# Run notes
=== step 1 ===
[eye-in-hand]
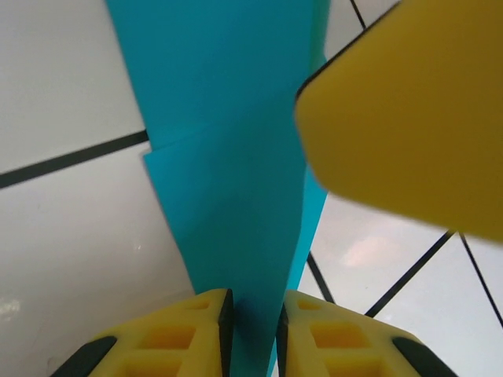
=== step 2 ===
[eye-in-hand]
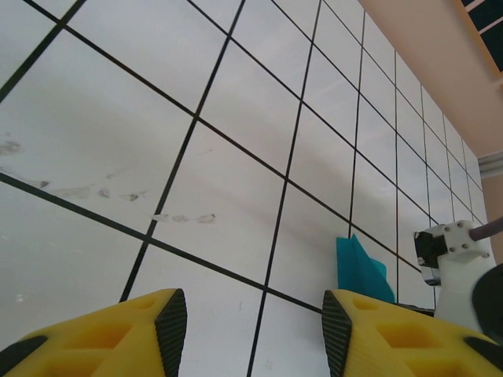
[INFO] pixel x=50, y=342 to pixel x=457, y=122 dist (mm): 838
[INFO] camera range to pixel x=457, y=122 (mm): 699
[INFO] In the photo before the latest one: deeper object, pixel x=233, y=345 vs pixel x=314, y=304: pixel x=233, y=345
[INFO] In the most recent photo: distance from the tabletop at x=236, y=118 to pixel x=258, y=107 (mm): 33
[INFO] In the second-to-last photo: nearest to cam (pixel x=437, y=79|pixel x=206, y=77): pixel x=437, y=79
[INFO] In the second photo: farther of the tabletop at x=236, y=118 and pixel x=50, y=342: tabletop at x=236, y=118
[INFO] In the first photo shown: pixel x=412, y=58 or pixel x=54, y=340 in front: pixel x=412, y=58
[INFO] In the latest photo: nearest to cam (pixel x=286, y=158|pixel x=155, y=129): pixel x=155, y=129
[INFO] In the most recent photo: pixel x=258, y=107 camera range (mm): 285
